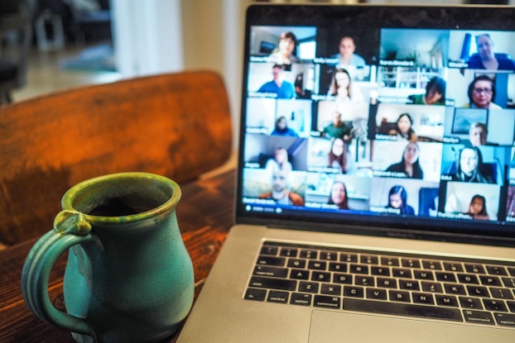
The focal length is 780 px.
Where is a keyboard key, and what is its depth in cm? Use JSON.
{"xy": [402, 309], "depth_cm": 61.9}
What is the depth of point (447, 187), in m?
0.711
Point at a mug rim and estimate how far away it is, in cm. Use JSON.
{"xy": [119, 177], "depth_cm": 61.6}
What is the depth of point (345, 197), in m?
0.727
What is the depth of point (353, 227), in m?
0.727
